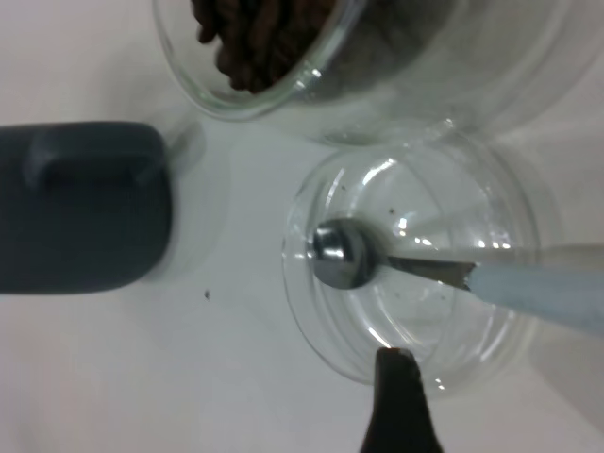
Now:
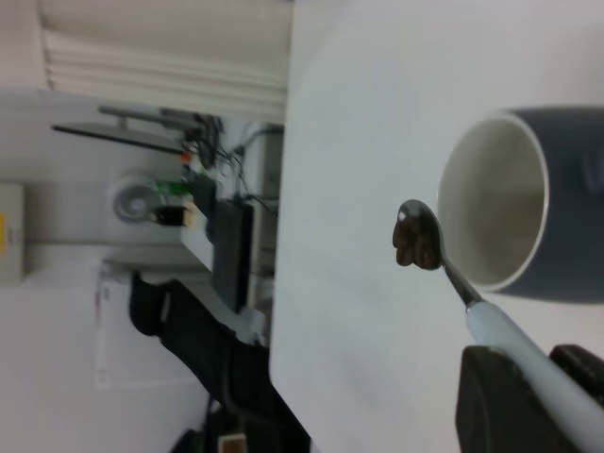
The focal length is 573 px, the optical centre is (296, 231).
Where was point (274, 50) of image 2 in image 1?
out of view
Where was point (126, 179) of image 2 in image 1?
out of view
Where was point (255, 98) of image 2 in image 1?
out of view
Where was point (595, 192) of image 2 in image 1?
[35, 188]
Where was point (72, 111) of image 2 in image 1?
out of view
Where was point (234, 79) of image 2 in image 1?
out of view
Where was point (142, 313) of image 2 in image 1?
out of view
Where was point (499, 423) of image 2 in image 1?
on the gripper
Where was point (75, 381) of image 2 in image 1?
out of view
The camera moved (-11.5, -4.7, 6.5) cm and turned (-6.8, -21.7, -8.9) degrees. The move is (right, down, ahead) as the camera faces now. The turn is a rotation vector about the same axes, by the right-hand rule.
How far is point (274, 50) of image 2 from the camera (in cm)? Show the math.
Match in image 1: out of view, so can't triangulate
Depth by eye ≈ 80.9 cm
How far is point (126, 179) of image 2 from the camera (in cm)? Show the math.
Match in image 1: out of view, so can't triangulate
Depth by eye ≈ 234.3 cm
